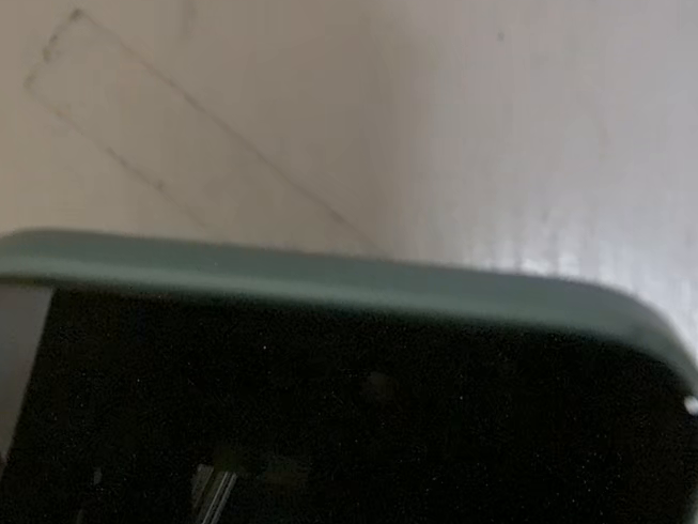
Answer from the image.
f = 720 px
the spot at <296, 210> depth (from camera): 98 millimeters.
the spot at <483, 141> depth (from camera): 96 millimeters.
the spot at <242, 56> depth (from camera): 90 millimeters.
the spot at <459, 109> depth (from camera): 95 millimeters.
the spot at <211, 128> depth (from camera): 94 millimeters.
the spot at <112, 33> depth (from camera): 88 millimeters.
